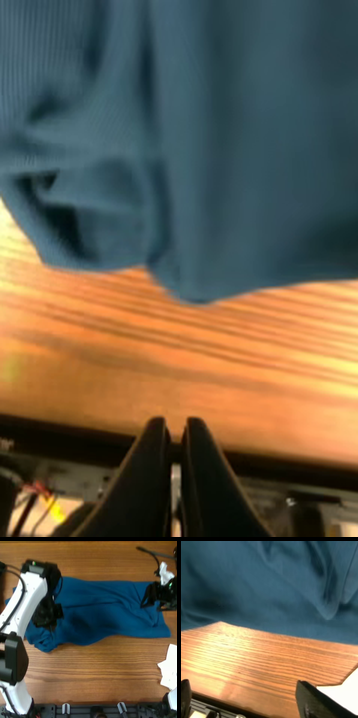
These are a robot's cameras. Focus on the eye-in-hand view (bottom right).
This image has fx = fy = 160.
The shirt @ (238, 585) is the target. How far do I shift sideways and vertically to align? Tell me briefly.
Answer: Approximately 15 mm left and 29 mm up.
Tell me whether the jaws would still fall short of the shirt @ (238, 585) once pushed 83 mm along their axis. Return a boolean.
Answer: true
